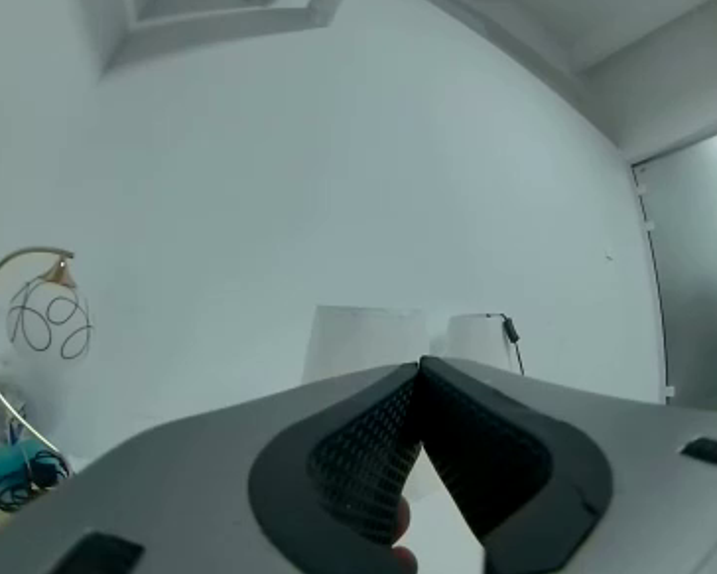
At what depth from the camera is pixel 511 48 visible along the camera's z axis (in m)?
1.372

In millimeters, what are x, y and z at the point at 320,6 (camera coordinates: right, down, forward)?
(-167, -817, 663)

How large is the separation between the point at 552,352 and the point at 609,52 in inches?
107.06

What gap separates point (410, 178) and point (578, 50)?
2.596 m

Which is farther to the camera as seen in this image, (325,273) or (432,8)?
(432,8)

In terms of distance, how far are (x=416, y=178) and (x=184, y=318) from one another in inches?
27.18

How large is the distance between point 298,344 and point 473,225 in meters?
0.644

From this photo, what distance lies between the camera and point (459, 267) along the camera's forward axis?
2.871 ft

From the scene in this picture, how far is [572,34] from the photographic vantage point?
149.3cm

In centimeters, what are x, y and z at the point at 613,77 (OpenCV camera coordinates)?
(226.6, -182.0, 160.1)

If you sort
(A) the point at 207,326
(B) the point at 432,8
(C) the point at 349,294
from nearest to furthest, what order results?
1. (A) the point at 207,326
2. (C) the point at 349,294
3. (B) the point at 432,8

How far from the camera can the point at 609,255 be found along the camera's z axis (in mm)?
1339

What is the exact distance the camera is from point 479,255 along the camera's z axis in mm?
913

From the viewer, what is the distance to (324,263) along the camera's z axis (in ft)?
2.338

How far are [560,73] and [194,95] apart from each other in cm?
261.6

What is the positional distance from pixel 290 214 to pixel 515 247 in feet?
2.602

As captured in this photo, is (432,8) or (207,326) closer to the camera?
(207,326)

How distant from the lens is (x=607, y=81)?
5.444 ft

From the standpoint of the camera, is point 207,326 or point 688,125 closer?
point 207,326

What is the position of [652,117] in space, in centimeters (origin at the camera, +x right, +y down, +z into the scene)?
(239.6, -129.5, 141.0)

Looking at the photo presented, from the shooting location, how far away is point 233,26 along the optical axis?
0.628 metres

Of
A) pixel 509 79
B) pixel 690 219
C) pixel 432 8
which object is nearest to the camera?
pixel 432 8

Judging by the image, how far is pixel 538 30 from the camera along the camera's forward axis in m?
1.566
